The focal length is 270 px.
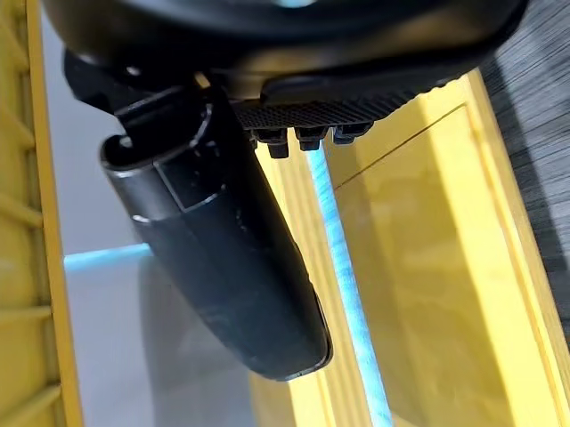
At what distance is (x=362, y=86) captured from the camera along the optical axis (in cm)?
6.3

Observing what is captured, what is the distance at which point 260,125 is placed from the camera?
8.9 cm

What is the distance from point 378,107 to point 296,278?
56 mm

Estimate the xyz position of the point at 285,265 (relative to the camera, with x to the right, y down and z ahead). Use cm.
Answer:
(0.0, 1.3, 7.8)

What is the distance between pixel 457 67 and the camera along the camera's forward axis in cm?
5.9

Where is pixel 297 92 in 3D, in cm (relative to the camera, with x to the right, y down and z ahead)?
(0.3, -3.1, 6.3)

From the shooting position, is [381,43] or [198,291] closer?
[381,43]

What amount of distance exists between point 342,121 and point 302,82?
0.03 meters

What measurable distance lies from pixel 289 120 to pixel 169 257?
55 mm

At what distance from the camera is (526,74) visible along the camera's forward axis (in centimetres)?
57.2

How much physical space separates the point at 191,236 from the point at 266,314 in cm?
3.3

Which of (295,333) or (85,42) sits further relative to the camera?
(295,333)

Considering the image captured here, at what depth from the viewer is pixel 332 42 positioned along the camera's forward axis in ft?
0.17

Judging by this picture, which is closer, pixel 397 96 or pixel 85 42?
pixel 85 42

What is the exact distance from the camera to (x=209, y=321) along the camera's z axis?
0.261ft

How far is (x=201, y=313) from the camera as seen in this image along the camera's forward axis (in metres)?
0.08

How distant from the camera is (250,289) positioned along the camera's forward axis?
7.5 cm

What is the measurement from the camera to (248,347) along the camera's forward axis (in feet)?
0.28

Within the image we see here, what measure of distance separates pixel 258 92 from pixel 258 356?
0.256 ft

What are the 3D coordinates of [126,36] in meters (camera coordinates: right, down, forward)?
(-0.028, -0.033, 0.048)
